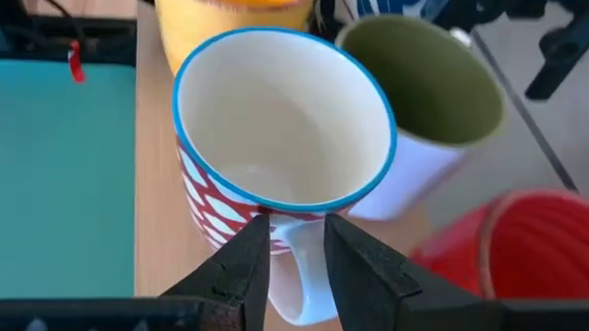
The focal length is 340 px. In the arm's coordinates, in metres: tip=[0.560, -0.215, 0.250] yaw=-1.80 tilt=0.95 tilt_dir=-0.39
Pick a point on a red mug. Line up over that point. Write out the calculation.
Red mug: pixel (514, 251)
Spot straight below the gripper: (298, 229)
Offset right in the picture ≈ 0.117 m
Offset up in the picture ≈ 0.011 m (measured in the arm's xy plane; from this camera angle, the point appears below the landing spot)
Picture right, in the arm's axes = (cos(yaw), sin(yaw)) = (cos(-1.80), sin(-1.80)) = (-0.227, -0.974)
Picture up, in the arm's axes = (-sin(yaw), cos(yaw)) = (0.974, -0.227)
Move = offset right × picture right + offset up × picture up = 0.117 × (-0.227, -0.974) + 0.011 × (0.974, -0.227) = (-0.016, -0.116) m
Target = tip + move = (0.560, -0.215) + (-0.016, -0.116) = (0.544, -0.331) m
Distance to move = √((-0.016)² + (-0.116)²) = 0.117 m
Lined up before moving (within 0.02 m)? 0.117 ≥ 0.02, so no
